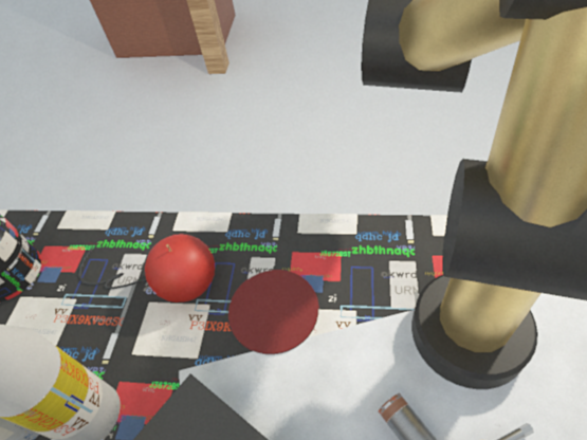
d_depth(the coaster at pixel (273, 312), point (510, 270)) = 20.1 cm
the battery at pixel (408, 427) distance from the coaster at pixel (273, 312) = 17.5 cm
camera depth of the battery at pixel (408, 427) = 37.4 cm
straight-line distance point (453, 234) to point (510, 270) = 4.1 cm
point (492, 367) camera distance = 38.8 cm
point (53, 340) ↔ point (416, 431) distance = 39.1 cm
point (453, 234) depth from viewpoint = 29.3 cm
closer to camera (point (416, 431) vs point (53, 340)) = Point (416, 431)
